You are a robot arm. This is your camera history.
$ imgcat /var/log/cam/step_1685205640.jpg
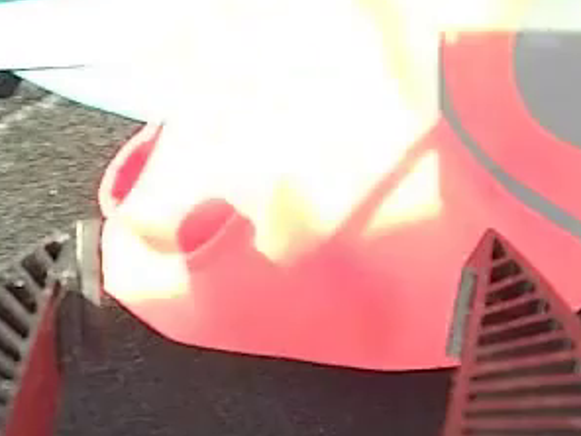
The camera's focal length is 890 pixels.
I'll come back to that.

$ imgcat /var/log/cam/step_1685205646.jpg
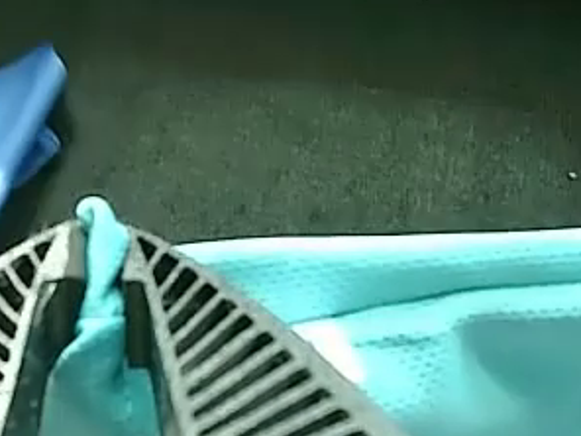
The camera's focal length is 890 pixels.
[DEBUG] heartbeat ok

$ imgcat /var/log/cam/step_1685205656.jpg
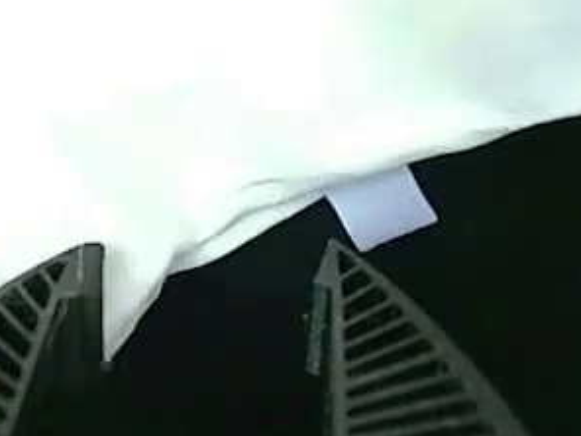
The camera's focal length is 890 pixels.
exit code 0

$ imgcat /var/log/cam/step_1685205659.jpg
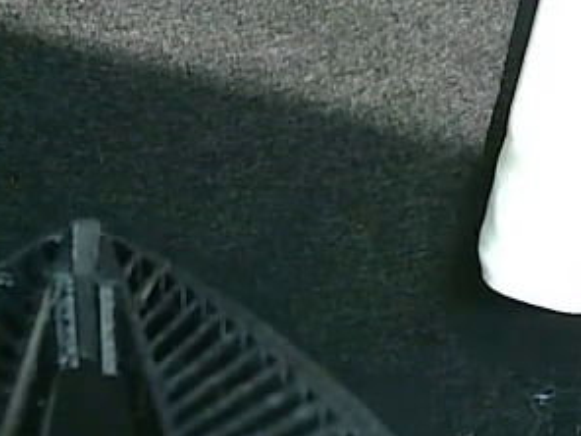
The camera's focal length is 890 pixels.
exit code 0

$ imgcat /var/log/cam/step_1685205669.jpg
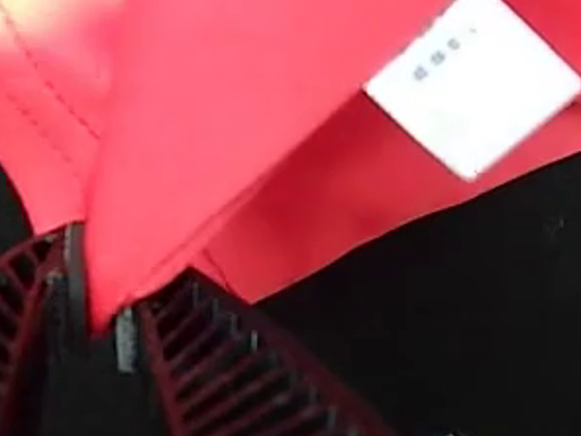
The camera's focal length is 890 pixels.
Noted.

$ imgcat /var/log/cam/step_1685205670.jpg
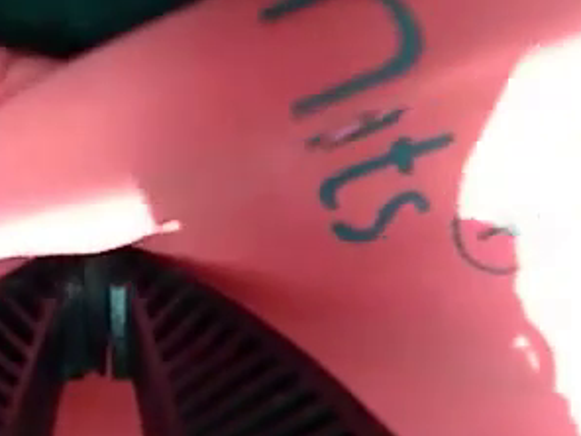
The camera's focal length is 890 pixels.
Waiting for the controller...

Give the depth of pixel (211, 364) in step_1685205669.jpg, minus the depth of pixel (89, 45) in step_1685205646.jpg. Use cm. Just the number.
-34.6
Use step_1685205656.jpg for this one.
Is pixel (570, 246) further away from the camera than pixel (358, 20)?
Yep.
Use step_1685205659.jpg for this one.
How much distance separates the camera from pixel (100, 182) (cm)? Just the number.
21.5
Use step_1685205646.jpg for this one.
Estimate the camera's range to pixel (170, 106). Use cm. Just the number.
44.0
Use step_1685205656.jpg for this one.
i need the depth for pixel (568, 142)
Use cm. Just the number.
15.4
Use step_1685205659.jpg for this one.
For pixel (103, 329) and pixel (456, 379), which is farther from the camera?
pixel (456, 379)
